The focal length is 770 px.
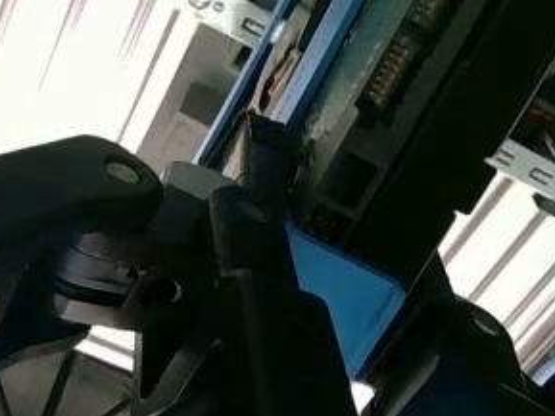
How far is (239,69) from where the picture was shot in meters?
0.468

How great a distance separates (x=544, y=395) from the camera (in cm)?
12.1

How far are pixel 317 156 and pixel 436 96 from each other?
25mm

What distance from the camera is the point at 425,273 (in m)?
0.138

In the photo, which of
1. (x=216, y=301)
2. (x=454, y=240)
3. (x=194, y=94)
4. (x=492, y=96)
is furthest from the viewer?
(x=454, y=240)

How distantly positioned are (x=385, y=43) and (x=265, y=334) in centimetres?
6.4

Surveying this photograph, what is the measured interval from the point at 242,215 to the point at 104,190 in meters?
0.022

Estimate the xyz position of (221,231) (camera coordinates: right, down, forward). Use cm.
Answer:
(-0.8, 0.3, 11.0)

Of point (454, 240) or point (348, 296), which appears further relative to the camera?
point (454, 240)

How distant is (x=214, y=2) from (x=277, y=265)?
0.236 metres

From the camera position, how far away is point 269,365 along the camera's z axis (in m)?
0.082

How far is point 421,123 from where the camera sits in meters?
0.127

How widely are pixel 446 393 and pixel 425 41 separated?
56 mm

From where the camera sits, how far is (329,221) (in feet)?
0.434

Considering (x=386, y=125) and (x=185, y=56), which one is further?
(x=185, y=56)

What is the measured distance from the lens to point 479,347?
119 mm

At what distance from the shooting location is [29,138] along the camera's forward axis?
0.549 metres

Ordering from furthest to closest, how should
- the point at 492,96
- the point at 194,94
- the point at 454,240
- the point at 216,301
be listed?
1. the point at 454,240
2. the point at 194,94
3. the point at 492,96
4. the point at 216,301

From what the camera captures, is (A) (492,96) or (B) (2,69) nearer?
(A) (492,96)

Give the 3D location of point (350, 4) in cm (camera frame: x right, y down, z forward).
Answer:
(1.5, -4.2, 15.9)

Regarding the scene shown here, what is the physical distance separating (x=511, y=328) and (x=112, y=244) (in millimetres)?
565

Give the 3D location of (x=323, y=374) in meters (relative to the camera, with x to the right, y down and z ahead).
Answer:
(0.005, 0.019, 0.085)

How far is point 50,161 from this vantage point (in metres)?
0.104
